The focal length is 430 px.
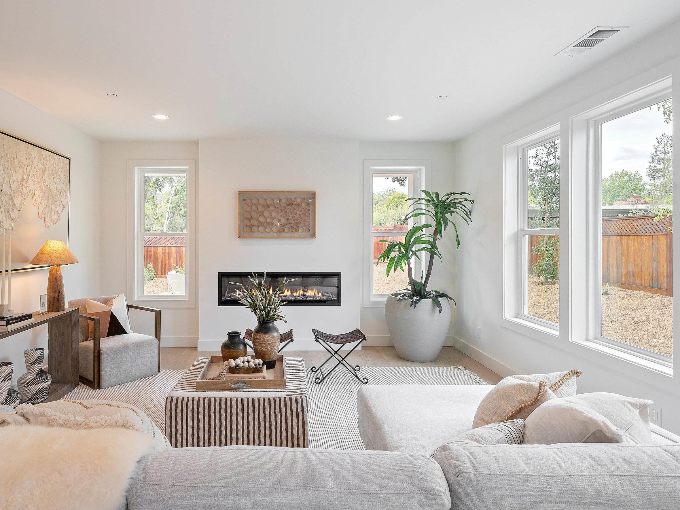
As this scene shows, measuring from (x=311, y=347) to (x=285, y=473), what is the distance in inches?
162

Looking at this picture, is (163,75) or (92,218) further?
(92,218)

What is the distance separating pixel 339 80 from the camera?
312cm

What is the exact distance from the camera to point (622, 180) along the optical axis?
2.98 meters

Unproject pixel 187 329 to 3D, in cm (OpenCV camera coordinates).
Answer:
(-187, 91, 507)

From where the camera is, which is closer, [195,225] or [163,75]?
[163,75]

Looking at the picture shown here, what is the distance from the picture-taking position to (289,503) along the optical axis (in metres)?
0.93

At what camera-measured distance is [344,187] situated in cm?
506

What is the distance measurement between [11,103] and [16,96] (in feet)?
0.27

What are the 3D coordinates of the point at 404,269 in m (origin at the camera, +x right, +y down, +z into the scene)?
(0.77, 0.17, 5.32)

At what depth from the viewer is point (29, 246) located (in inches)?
134

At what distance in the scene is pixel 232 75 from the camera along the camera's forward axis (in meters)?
2.95

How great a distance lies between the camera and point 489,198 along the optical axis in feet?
14.8

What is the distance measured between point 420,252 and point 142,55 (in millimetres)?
3802

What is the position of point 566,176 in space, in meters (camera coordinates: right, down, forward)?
(1.67, -0.59, 3.31)

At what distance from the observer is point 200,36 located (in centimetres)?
235

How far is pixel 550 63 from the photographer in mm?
2934

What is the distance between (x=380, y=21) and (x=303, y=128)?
2.28m

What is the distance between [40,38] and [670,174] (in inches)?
147

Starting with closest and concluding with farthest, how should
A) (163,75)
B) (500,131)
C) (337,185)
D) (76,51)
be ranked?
(76,51) → (163,75) → (500,131) → (337,185)

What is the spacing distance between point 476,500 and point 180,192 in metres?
4.85

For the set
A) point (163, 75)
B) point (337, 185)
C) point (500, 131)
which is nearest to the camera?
point (163, 75)

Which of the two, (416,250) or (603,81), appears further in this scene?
(416,250)
